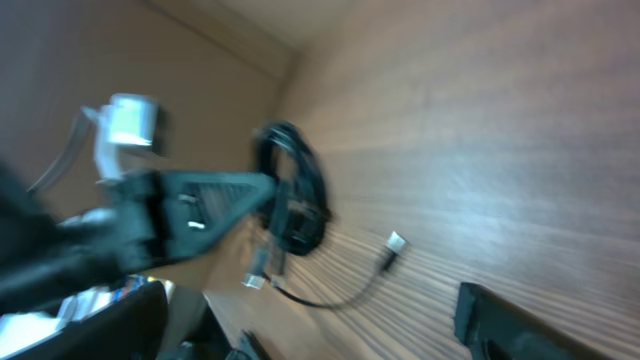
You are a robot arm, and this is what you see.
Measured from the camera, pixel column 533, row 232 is 25.4 cm away.
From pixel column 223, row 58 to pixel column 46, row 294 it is 85.7 cm.
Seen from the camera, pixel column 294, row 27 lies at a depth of 92.1 cm.
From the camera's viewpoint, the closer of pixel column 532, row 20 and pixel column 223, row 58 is pixel column 532, row 20.
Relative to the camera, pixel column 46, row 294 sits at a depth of 22.0 cm.
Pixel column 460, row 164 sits 33.7 cm from the camera.
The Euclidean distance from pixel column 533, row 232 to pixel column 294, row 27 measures 85.1 cm.
